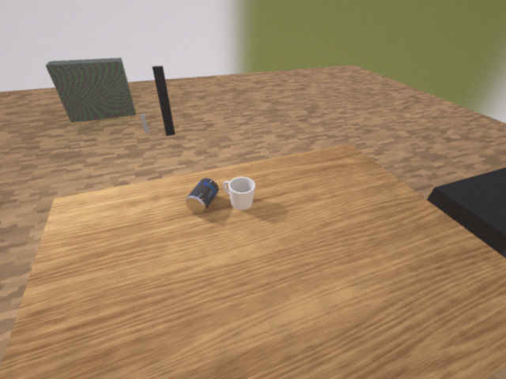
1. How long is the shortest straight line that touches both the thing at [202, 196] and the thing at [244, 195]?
1.7 cm
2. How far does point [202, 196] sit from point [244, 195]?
13.4 cm
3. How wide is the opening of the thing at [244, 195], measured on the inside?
7.9 cm
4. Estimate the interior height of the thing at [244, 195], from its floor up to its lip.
7.5 cm
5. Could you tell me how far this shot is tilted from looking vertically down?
51 deg
